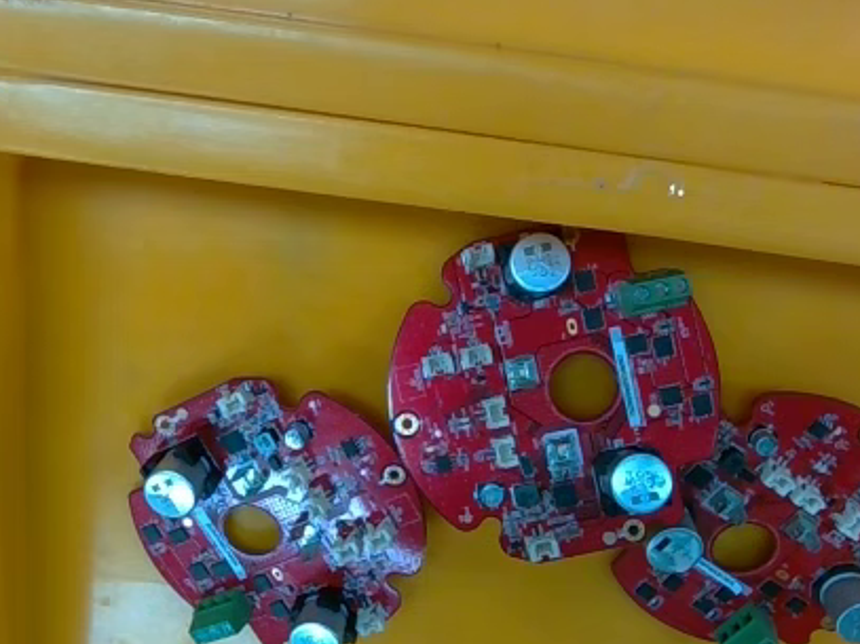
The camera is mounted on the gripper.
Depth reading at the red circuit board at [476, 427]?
9.1 inches
